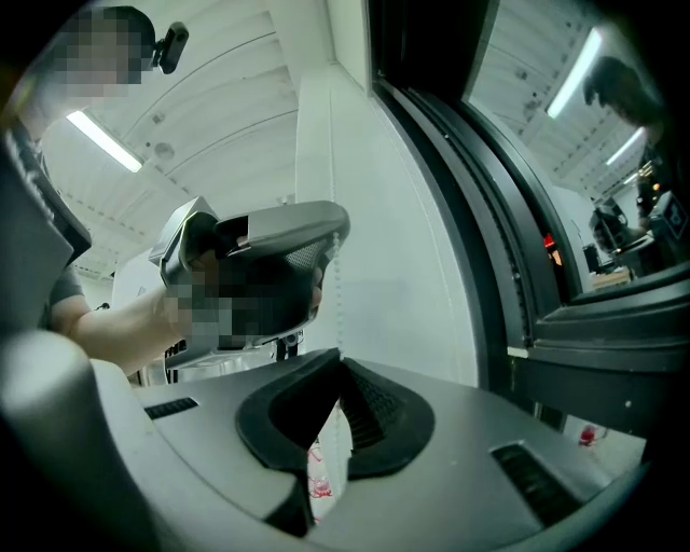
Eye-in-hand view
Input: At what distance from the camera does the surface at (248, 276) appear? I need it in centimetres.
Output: I'd estimate 12.6 centimetres.
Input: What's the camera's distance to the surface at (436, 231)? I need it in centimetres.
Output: Approximately 23.0 centimetres.
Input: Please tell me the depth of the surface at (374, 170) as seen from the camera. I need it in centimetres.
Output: Approximately 27.2 centimetres.
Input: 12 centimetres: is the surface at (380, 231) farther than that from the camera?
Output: yes
